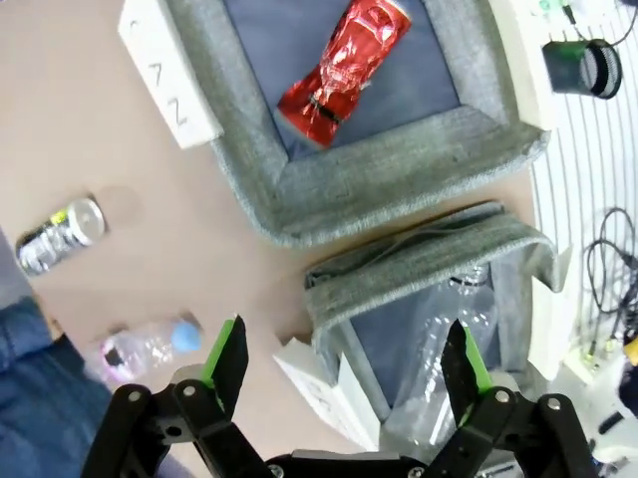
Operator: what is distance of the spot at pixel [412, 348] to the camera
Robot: That's 39.6 cm.
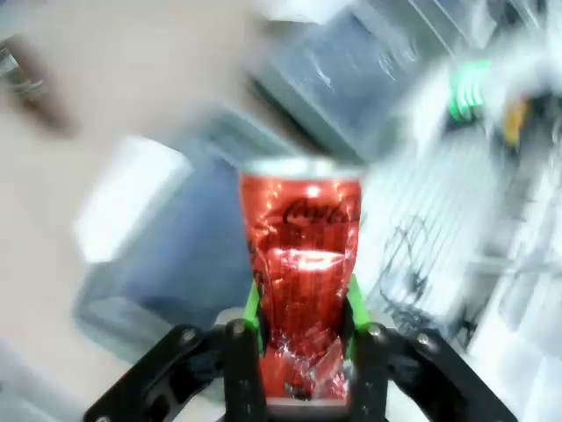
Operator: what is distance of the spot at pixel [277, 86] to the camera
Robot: That's 34.1 cm.
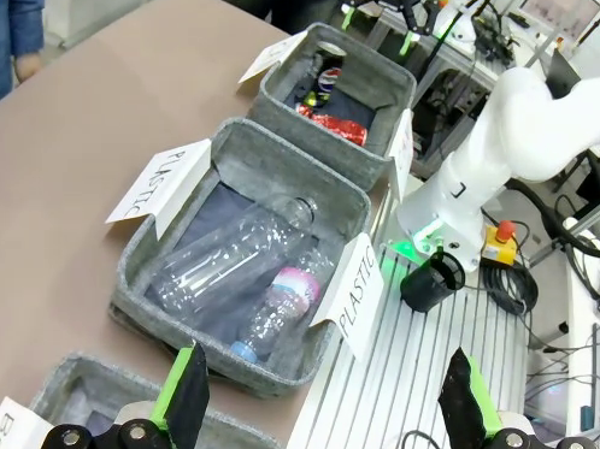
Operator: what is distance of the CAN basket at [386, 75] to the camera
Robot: That's 79.5 cm.
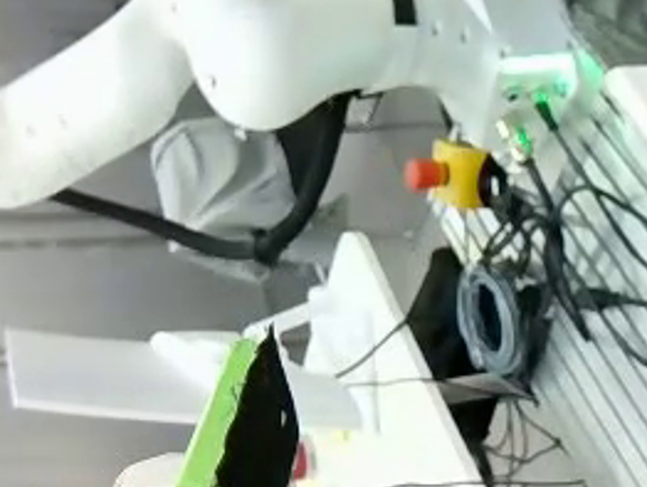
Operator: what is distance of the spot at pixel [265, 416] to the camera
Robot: That's 14.1 cm.
